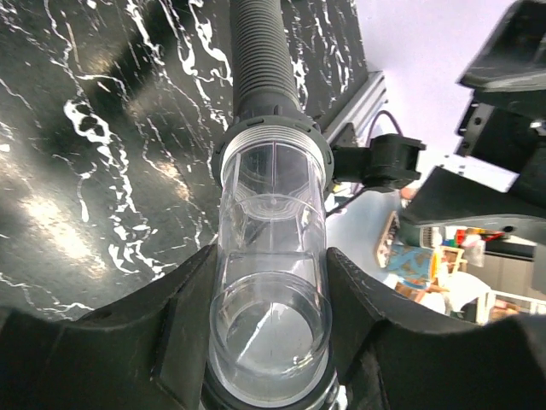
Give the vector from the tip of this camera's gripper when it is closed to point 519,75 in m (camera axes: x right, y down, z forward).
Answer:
(0.114, -0.080, 0.001)

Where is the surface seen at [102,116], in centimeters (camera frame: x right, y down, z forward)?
(-14.9, -7.9, 28.7)

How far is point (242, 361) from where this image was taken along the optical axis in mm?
108

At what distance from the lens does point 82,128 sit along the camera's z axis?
275 millimetres

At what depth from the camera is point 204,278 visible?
4.27 inches

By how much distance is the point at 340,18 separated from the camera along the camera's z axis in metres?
0.595

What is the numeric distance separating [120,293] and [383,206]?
2.287ft

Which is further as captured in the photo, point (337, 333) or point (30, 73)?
point (30, 73)

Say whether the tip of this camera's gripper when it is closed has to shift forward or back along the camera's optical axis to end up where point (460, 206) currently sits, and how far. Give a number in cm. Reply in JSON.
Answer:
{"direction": "forward", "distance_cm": 7.4}

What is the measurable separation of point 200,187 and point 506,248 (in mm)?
5386

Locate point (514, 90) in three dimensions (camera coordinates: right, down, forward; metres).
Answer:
(0.112, -0.055, 0.154)

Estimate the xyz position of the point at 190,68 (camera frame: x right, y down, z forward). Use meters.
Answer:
(-0.089, -0.149, 0.354)

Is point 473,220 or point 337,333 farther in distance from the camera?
point 473,220

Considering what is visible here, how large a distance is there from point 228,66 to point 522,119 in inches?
11.91

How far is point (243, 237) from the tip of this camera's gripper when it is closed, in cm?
2.4

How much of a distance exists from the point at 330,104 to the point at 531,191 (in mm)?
418

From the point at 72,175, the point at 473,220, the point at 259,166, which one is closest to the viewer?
the point at 259,166

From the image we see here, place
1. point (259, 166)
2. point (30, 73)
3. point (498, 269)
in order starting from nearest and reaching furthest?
1. point (259, 166)
2. point (30, 73)
3. point (498, 269)

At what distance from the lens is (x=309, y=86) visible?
53.6 centimetres

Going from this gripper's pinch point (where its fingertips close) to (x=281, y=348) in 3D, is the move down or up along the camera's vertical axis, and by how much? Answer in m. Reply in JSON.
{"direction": "down", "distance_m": 0.027}

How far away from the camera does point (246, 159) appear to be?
156 millimetres

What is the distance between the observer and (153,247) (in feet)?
1.112

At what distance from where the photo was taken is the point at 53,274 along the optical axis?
268mm

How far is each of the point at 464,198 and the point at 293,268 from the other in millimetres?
167

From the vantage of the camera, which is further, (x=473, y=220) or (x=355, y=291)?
(x=473, y=220)

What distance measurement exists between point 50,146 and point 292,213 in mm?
225

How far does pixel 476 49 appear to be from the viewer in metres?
0.632
